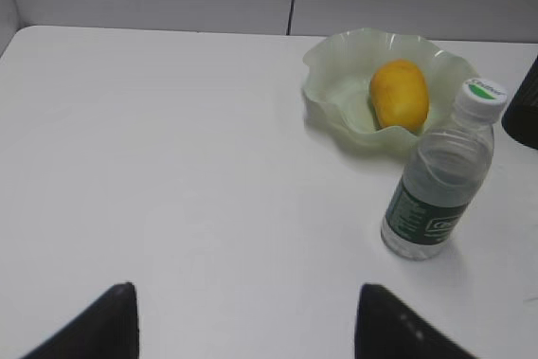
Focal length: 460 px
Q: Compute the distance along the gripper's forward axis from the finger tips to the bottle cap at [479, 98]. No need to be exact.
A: 9 in.
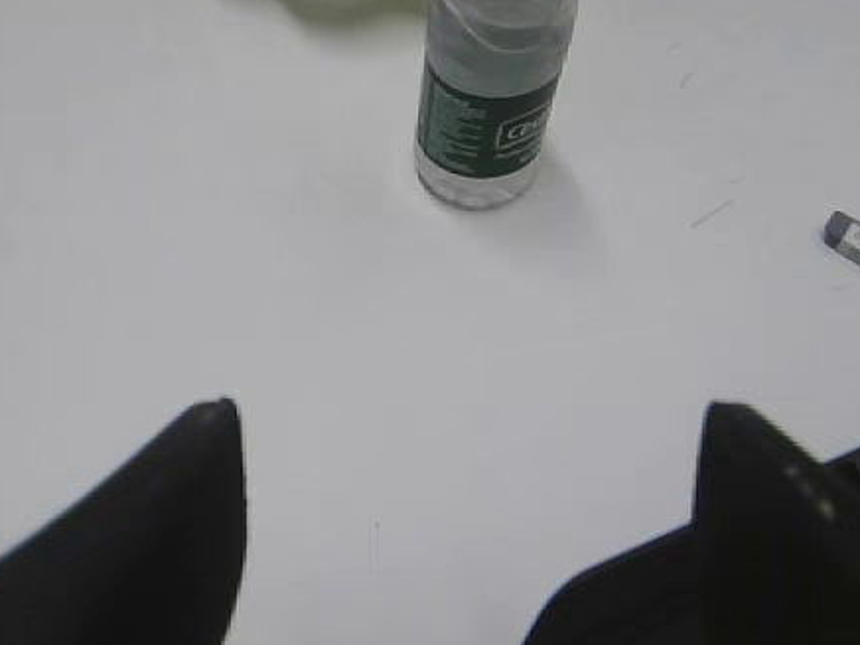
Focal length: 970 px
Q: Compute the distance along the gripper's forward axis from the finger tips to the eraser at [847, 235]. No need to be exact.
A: 12 in.
